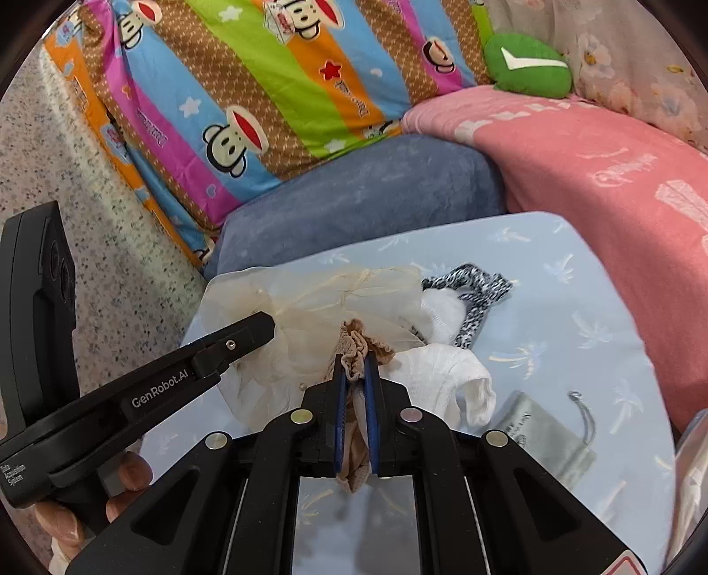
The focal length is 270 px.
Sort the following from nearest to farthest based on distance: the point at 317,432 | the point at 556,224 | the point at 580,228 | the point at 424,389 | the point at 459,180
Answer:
the point at 317,432
the point at 424,389
the point at 556,224
the point at 580,228
the point at 459,180

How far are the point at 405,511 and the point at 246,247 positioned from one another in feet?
1.88

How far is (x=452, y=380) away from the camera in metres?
0.14

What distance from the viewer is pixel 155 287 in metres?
0.67

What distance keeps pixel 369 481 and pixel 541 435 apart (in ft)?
0.48

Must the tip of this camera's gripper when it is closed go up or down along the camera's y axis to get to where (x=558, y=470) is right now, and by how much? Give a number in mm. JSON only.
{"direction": "down", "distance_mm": 95}

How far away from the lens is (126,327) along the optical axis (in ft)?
1.74

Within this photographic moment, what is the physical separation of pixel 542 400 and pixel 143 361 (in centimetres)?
81.4

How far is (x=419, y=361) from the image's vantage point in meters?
0.14

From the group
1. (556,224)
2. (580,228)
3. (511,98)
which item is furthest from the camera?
(511,98)

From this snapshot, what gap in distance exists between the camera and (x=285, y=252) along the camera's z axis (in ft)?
1.77

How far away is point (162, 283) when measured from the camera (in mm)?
684

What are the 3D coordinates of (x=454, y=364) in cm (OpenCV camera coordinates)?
(5.3, 3.6, 13.8)

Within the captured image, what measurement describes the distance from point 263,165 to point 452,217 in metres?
0.57

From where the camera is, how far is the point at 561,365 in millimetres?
191

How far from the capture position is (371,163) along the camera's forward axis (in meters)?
0.70

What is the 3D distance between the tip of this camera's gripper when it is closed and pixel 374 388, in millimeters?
34

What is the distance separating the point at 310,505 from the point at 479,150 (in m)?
0.72

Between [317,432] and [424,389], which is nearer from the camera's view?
[317,432]

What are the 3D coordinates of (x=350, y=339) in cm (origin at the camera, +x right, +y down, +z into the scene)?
(-0.3, 2.0, 13.1)

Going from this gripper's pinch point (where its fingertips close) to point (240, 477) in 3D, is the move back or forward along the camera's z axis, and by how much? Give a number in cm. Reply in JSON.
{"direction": "back", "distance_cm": 6.8}

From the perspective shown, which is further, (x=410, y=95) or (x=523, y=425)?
(x=410, y=95)

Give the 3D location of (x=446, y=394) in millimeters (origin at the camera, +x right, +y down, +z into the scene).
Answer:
(48, 52, 135)

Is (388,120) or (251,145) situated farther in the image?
(388,120)

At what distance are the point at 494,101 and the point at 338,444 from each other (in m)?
0.97

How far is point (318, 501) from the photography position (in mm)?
190

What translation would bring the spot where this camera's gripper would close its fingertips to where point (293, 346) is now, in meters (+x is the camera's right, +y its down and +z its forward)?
(-0.036, -0.010, 0.017)
